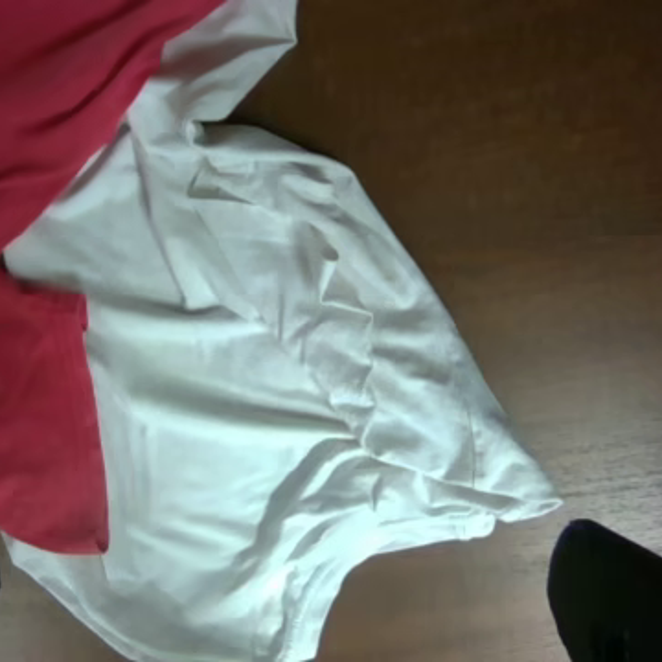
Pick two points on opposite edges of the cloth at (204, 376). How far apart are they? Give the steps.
Actual size: about 33.1 cm
Opposite edges: (92, 164), (328, 609)
Size in pixels = sqrt((328 - 92)^2 + (609 - 164)^2) = 504 px
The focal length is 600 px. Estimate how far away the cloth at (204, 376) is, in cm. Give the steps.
Depth = focal length * actual size / size in pixels = 600 * 33.1 / 504 = 39.4 cm
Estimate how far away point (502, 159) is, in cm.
34.6
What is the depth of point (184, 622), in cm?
41.8
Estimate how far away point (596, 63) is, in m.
0.331
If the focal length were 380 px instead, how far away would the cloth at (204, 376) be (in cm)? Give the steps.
Depth = focal length * actual size / size in pixels = 380 * 33.1 / 504 = 25.0 cm
